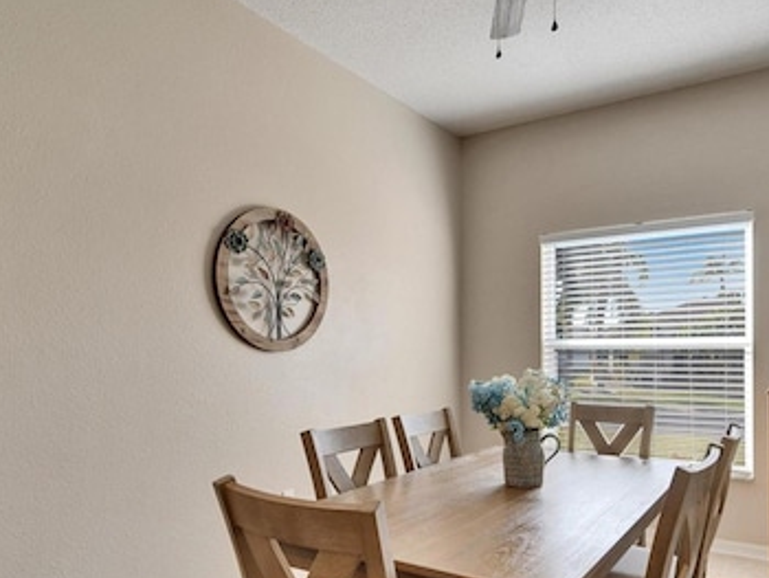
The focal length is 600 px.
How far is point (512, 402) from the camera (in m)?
2.035
